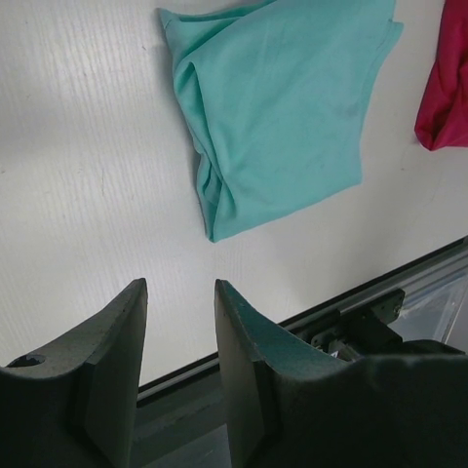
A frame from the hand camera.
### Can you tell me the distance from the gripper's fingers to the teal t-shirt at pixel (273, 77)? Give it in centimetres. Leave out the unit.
21.2

